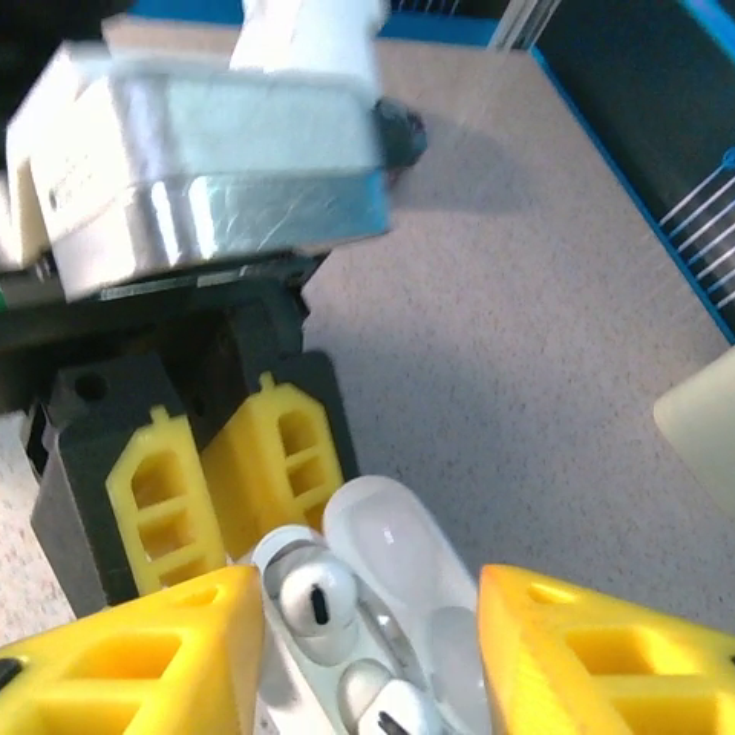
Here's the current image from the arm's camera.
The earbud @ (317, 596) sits 2.3 cm from the gripper's fingertips.
